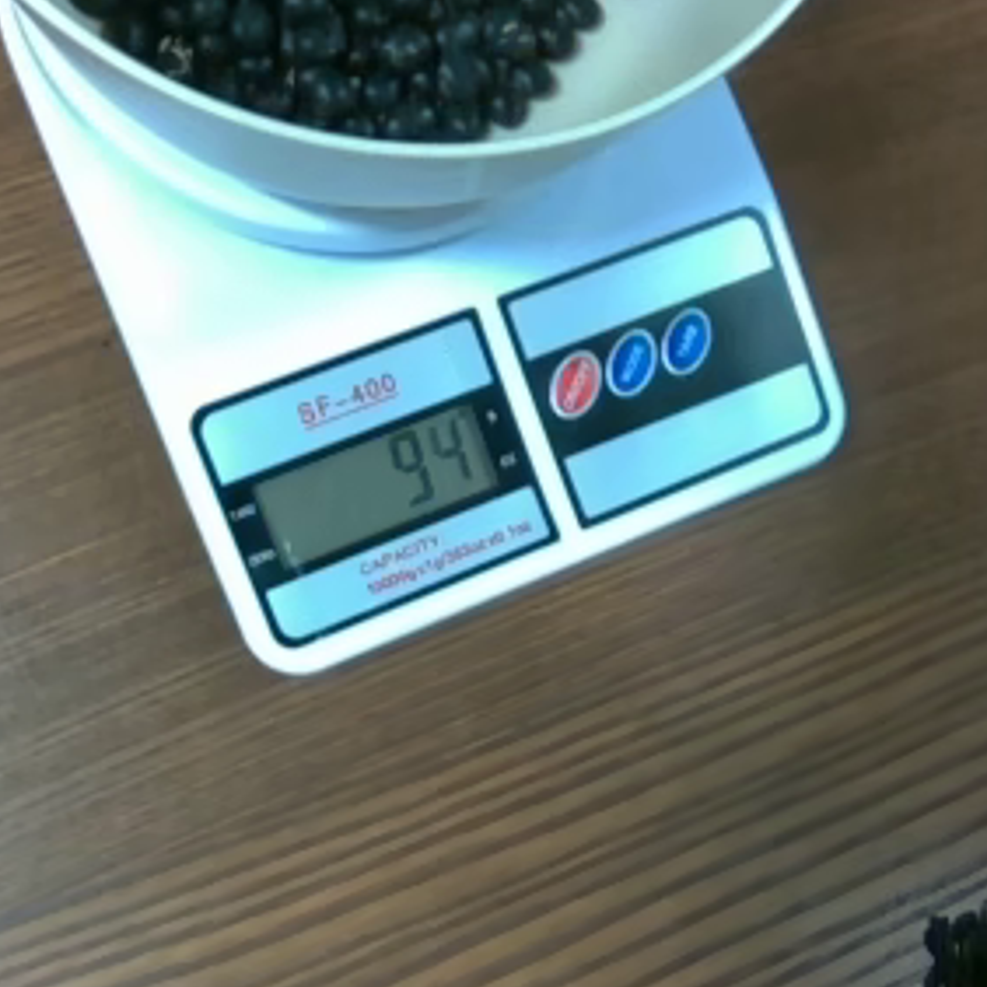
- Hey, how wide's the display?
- 1.9 centimetres
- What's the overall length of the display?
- 5.0 centimetres
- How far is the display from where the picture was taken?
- 25.1 centimetres
